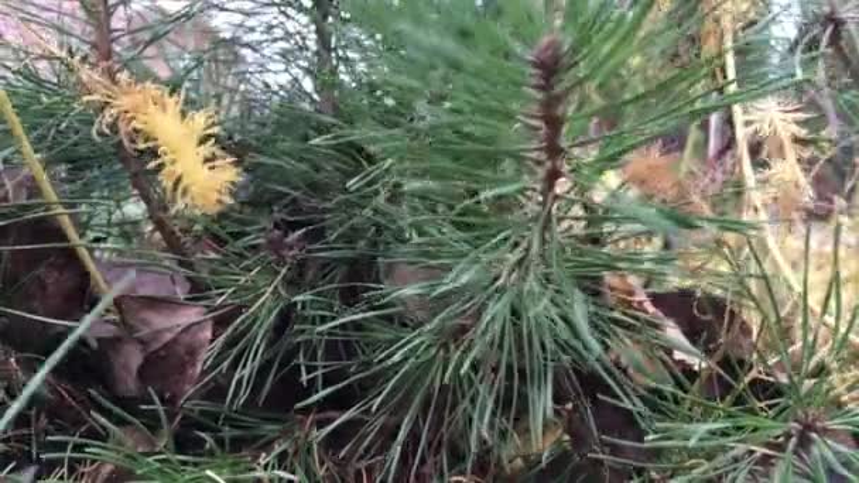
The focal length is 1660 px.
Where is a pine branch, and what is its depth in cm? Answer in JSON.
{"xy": [548, 117], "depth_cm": 50.3}
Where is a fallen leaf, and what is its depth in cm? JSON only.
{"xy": [157, 348], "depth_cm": 63.7}
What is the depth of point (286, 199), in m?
0.694
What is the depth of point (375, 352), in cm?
64.3
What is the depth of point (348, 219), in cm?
66.2
